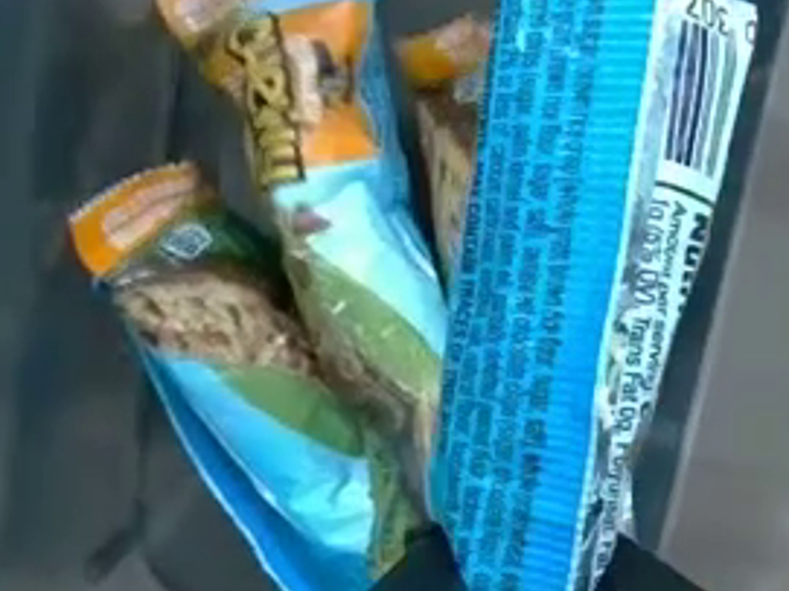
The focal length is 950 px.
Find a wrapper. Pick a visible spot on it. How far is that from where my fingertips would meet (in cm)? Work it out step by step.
Where the fingertips would meet: pixel (542, 577), depth: about 10.9 cm
Wrapper: pixel (295, 464), depth: about 18.4 cm
Ahead = object depth - fingertip depth = 18.4 - 10.9 = 7.5 cm
Right of the fingertips: about -4.0 cm
Down from the fingertips: about -0.9 cm
Straight-line distance = sqrt(ahead^2 + right^2 + down^2) = sqrt(7.5^2 + (-4.0)^2 + (-0.9)^2) = 8.5 cm
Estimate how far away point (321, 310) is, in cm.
17.0
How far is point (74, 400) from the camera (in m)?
0.208
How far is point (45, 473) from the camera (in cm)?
21.3
